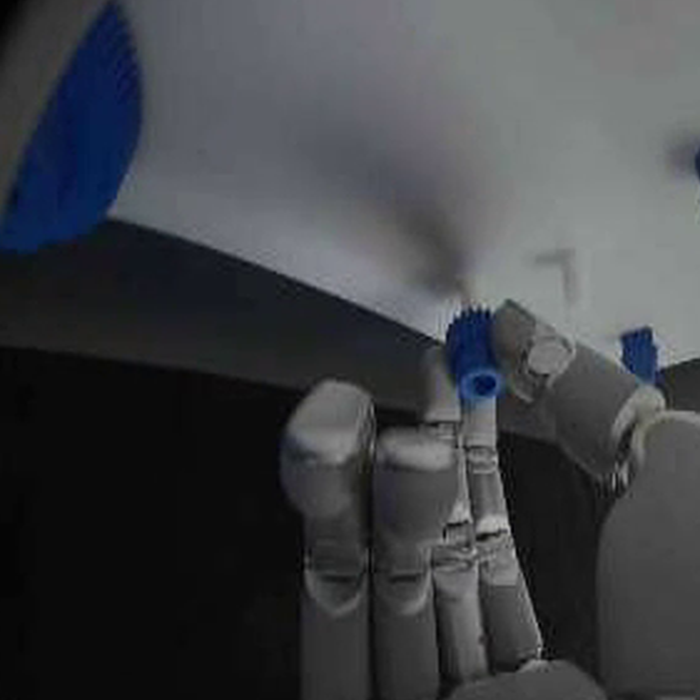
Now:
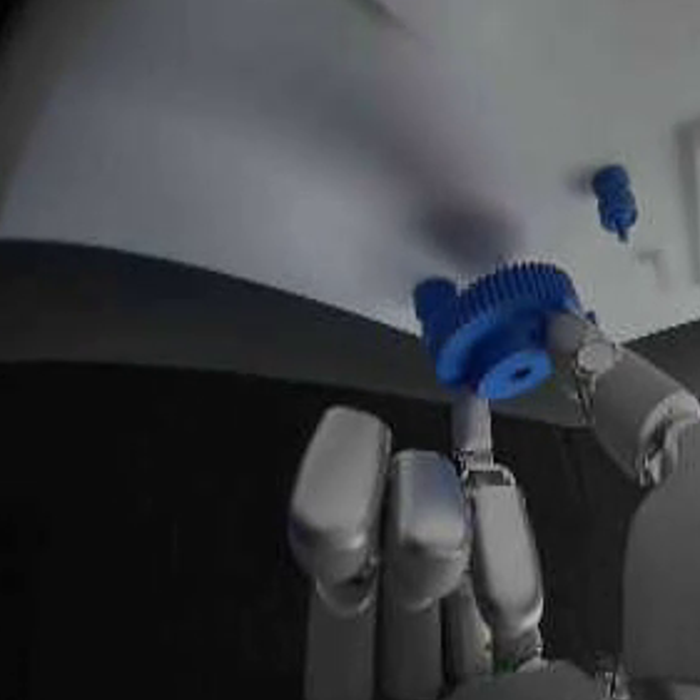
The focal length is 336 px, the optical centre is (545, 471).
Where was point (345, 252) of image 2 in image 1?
[361, 223]
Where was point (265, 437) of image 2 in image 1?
[269, 446]
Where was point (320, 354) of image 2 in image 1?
[327, 360]
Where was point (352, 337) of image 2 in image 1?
[366, 342]
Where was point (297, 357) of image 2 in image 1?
[301, 362]
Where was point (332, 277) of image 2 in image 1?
[343, 259]
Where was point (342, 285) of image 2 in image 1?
[355, 270]
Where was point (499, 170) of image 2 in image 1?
[586, 121]
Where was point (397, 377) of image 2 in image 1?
[415, 391]
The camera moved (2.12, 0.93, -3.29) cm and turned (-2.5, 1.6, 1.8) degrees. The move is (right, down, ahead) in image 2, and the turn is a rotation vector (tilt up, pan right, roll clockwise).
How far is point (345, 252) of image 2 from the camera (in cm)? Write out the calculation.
Match in image 1: (361, 223)
Lens distortion: too large to triangulate
Depth ≈ 11.0 cm
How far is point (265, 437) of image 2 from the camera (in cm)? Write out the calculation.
Match in image 1: (269, 446)
Lens distortion: too large to triangulate
Depth ≈ 39.6 cm
